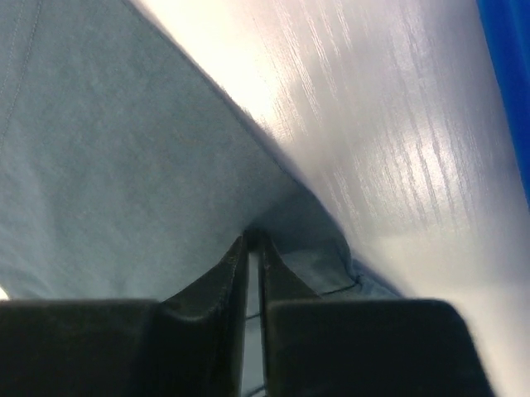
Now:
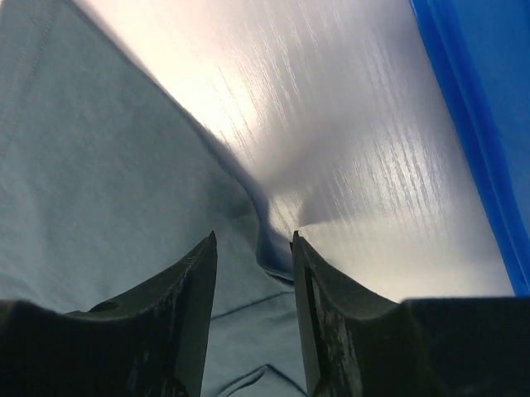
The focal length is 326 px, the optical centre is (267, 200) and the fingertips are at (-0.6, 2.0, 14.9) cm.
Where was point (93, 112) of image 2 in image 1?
[102, 81]
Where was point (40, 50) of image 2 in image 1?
[39, 6]
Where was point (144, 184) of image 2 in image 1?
[161, 165]
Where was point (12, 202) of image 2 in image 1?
[17, 187]
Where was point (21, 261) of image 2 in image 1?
[29, 253]
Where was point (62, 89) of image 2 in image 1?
[66, 54]
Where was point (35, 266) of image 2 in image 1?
[44, 259]
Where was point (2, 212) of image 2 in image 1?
[7, 198]
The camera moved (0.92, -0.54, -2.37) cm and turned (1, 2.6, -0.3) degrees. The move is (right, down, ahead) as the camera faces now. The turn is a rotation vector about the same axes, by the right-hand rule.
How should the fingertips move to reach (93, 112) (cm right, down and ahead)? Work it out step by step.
Match in image 1: (102, 81)
Lens distortion: small
With the camera's turn undone = (102, 81) rotated by (-1, -2.6, 0.3) degrees = (85, 84)
Disparity in y = 84 - 112 = -28 px
Pixels from centre = 84 - 200 = -116 px
Depth = (focal length * move down - pixels from centre * move ahead) / disparity = (326 * (-0.54) - (-116) * (-2.37)) / (-28) = (-176.04 - 274.92) / (-28) = -450.96 / (-28) = 16.1 cm
Right of the camera = (x - centre x) * depth / focal length = (93 - 267) * 16.1 / 326 = -8.6 cm
Down from the camera = (y - centre y) * depth / focal length = (112 - 200) * 16.1 / 326 = -4.3 cm
From the fingertips = (right, down, depth) - fingertips = (-8.6, -4.3, 16.1) - (-0.6, 2.0, 14.9) = (-8.0, -6.3, 1.2) cm
Between the fingers? no
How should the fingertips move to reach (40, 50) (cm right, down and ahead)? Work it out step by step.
Match in image 1: (39, 6)
Lens distortion: small
With the camera's turn undone = (39, 6) rotated by (-1, -2.6, 0.3) degrees = (20, 6)
Disparity in y = 6 - 50 = -44 px
Pixels from centre = 6 - 200 = -194 px
Depth = (focal length * move down - pixels from centre * move ahead) / disparity = (326 * (-0.54) - (-194) * (-2.37)) / (-44) = (-176.04 - 459.78) / (-44) = -635.82 / (-44) = 14.5 cm
Right of the camera ~ -10.3 cm
Down from the camera ~ -6.8 cm
From the fingertips = (right, down, depth) - fingertips = (-10.3, -6.8, 14.5) - (-0.6, 2.0, 14.9) = (-9.7, -8.8, -0.4) cm
Between the fingers? no
